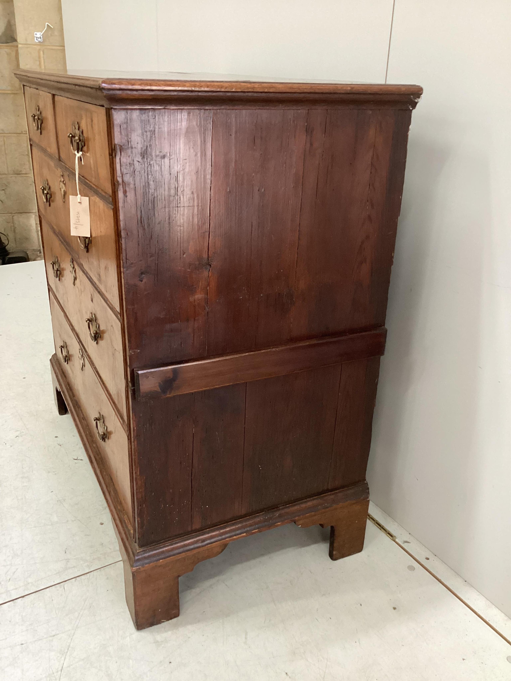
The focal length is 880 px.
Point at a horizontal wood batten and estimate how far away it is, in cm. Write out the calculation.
Position in the image: (257, 364)
Endpoints: (135, 386), (384, 341)
Span in pixels = sqrt((384 - 135)^2 + (386 - 341)^2) = 253 px
Physical span: about 46.5 cm
Depth = focal length * physical span / span in pixels = 880 * 46.5 / 253 = 161.7 cm
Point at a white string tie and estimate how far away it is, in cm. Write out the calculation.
Position in the image: (76, 171)
Endpoints: (77, 151), (79, 203)
Span in pixels = sqrt((79 - 77)^2 + (203 - 151)^2) = 52 px
Physical span: about 9.3 cm
Depth = focal length * physical span / span in pixels = 880 * 9.3 / 52 = 157.4 cm
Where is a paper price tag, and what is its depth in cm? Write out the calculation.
Position in the image: (80, 216)
Endpoints: (77, 196), (81, 236)
Span in pixels = sqrt((81 - 77)^2 + (236 - 196)^2) = 40 px
Physical span: about 7.4 cm
Depth = focal length * physical span / span in pixels = 880 * 7.4 / 40 = 162.8 cm
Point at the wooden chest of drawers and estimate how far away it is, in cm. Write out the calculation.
Position in the image: (217, 304)
Endpoints: (176, 614), (217, 79)
Span in pixels = sqrt((217 - 176)^2 + (614 - 79)^2) = 537 px
Physical span: about 97.4 cm
Depth = focal length * physical span / span in pixels = 880 * 97.4 / 537 = 159.6 cm
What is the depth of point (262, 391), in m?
1.66
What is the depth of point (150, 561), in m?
1.65
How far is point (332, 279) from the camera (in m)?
1.62
